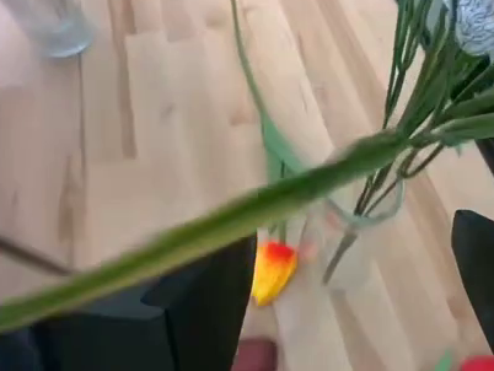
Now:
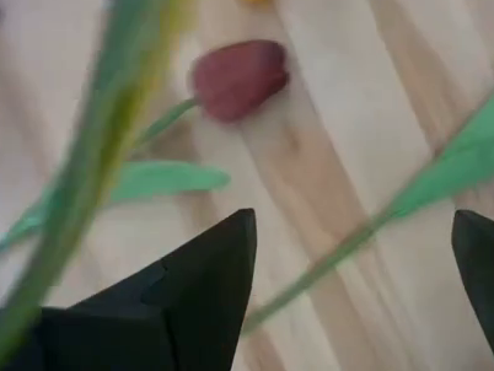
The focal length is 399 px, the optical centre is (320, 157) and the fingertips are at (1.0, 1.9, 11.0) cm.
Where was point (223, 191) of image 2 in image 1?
out of view
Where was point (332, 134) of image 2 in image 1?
out of view
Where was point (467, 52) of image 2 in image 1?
[399, 357]
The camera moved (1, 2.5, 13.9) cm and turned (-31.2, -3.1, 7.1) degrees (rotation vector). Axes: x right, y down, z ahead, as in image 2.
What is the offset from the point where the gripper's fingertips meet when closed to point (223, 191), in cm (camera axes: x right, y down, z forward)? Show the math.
In image 1: out of view, so can't triangulate
Estimated depth ≈ 22.3 cm
Right of the camera = (x − centre x) × depth ÷ focal length = (223 − 320) × 22.3 ÷ 399 = -5.4 cm
Down from the camera = (y − centre y) × depth ÷ focal length = (191 − 157) × 22.3 ÷ 399 = 1.9 cm
From the fingertips = (right, down, depth) − fingertips = (-5.4, 1.9, 22.3) − (1.0, 1.9, 11.0) = (-6.4, 0.0, 11.3) cm
Between the fingers? no
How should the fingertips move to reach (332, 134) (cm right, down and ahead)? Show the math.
In image 1: out of view, so can't triangulate
Estimated depth ≈ 22.8 cm
Right of the camera = (x − centre x) × depth ÷ focal length = (332 − 320) × 22.8 ÷ 399 = 0.7 cm
Down from the camera = (y − centre y) × depth ÷ focal length = (134 − 157) × 22.8 ÷ 399 = -1.3 cm
From the fingertips = (right, down, depth) − fingertips = (0.7, -1.3, 22.8) − (1.0, 1.9, 11.0) = (-0.3, -3.2, 11.8) cm
Between the fingers? no
